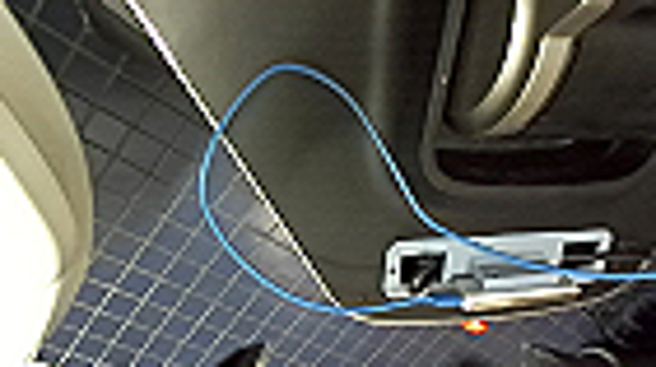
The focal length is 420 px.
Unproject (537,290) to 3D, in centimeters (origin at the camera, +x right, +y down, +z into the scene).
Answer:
(18.2, 9.3, 35.7)

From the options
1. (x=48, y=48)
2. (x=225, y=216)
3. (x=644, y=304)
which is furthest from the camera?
(x=644, y=304)

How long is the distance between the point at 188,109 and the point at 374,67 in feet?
1.24

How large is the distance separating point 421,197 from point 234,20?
0.601 feet

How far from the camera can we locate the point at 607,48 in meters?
0.22

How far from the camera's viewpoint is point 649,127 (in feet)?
0.89

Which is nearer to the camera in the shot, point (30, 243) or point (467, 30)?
point (30, 243)

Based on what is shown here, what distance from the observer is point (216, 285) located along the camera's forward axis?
71.7 centimetres

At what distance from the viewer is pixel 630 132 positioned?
0.28 metres

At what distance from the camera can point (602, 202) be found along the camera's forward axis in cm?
37.6

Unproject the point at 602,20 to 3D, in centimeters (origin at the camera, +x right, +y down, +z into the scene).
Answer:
(13.7, -8.1, 21.1)

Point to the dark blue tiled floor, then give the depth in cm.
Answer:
[146, 281], 68.2 cm

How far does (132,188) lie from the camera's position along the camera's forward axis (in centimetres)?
61.8

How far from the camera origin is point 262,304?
0.75 metres

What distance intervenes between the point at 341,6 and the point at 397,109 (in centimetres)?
7.8

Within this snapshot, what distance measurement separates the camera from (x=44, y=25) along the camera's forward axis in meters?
0.51

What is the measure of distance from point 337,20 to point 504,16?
0.343ft

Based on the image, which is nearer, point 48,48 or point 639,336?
point 48,48
